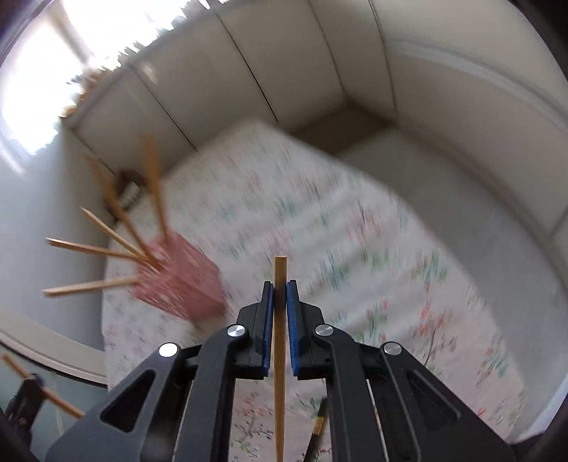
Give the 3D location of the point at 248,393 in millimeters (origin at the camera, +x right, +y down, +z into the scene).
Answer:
(-35, 174, 195)

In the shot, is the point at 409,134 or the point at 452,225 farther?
the point at 409,134

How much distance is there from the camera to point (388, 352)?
0.060 meters

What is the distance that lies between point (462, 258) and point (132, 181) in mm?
1158

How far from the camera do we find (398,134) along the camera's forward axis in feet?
2.490

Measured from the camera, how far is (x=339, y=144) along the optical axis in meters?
0.864

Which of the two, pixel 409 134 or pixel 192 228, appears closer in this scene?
pixel 192 228

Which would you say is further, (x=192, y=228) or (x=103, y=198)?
(x=103, y=198)

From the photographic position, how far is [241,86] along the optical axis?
77.8 cm

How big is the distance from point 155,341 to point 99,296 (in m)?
0.409

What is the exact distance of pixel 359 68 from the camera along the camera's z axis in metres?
0.685

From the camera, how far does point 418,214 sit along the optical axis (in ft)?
1.804

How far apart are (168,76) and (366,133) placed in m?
0.880

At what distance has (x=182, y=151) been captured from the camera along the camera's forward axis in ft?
2.907

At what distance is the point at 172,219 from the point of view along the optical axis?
17.64 inches

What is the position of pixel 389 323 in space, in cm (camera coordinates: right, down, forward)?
(10.6, 8.6, 18.3)

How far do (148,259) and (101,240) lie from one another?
0.599 metres

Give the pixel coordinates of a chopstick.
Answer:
(280, 355)
